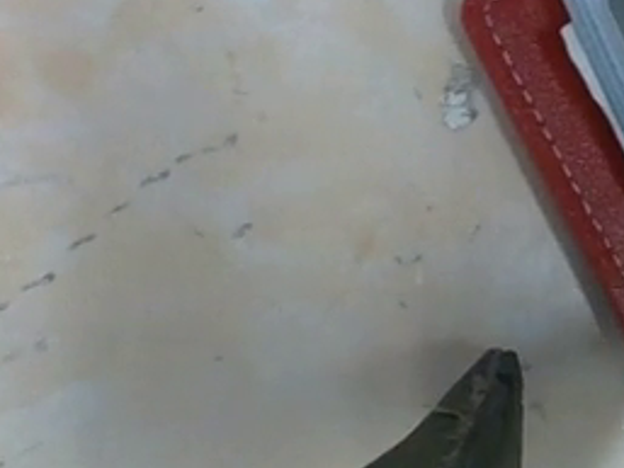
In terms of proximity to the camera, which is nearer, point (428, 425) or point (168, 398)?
point (428, 425)

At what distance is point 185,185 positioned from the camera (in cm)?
14.8

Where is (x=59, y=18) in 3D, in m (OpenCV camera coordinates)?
(-0.031, -0.028, 0.147)

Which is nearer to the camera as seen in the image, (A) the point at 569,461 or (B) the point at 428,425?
(B) the point at 428,425

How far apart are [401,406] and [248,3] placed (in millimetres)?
59

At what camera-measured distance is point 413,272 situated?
0.492ft

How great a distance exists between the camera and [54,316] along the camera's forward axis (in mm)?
148

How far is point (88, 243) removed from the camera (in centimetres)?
14.8

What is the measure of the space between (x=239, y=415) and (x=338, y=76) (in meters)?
0.048

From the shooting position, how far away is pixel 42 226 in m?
0.148

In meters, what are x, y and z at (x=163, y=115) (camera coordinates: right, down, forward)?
(-0.018, -0.016, 0.148)

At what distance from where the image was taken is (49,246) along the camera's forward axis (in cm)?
14.8

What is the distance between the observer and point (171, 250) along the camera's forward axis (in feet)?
0.486

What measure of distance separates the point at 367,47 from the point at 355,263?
0.098ft

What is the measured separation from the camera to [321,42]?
0.148 m

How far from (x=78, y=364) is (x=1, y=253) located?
1.7 centimetres

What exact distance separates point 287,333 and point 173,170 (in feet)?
0.086

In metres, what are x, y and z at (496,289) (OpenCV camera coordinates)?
(0.026, 0.008, 0.151)

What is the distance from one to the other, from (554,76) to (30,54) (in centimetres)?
6.8

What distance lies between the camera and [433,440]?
10.9 cm
